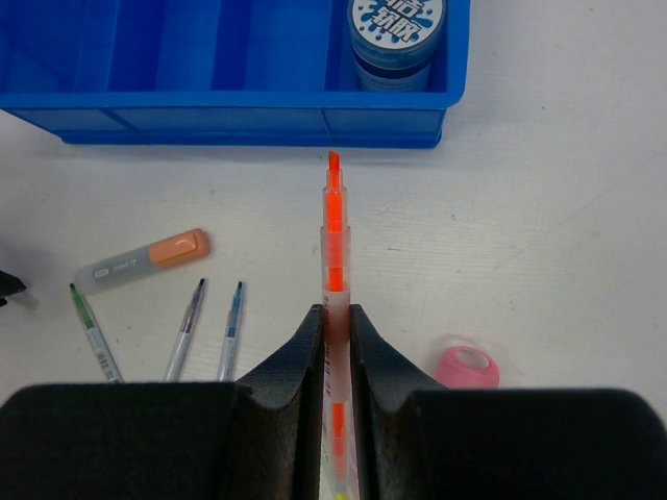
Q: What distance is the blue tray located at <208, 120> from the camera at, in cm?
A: 30.3 cm, roughly.
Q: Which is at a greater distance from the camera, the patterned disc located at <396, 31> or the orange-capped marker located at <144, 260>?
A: Farther: the orange-capped marker
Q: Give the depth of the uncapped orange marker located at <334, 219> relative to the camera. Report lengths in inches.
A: 5.1 in or so.
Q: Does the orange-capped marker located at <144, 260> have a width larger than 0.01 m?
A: yes
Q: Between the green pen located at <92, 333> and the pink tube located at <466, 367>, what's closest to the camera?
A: The pink tube, it seems.
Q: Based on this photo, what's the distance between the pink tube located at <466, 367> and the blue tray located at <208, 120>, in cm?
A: Straight line: 25.5 cm.
